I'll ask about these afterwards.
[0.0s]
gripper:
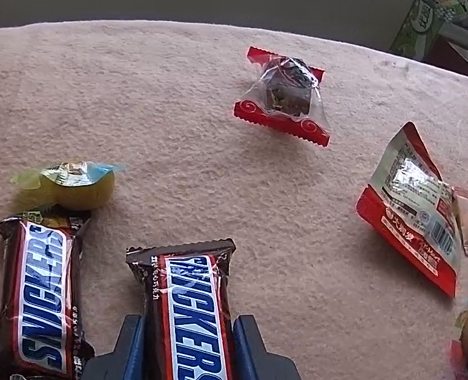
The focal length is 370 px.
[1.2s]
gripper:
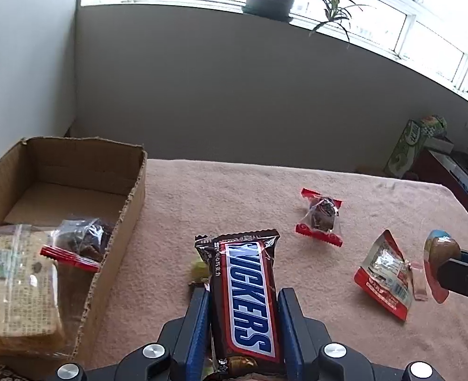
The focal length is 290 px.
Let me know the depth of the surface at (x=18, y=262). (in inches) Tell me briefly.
About 6.8in from the camera.
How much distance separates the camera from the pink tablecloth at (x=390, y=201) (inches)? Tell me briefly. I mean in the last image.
Around 16.5in.
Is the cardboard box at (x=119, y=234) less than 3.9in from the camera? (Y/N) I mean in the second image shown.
N
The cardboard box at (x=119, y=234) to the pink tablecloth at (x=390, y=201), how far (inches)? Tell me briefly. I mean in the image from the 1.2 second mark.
15.9in or so.
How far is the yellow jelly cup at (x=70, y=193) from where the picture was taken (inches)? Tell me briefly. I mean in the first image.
5.3in from the camera.
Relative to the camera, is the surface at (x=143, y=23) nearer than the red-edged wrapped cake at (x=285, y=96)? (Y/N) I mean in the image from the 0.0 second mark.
N
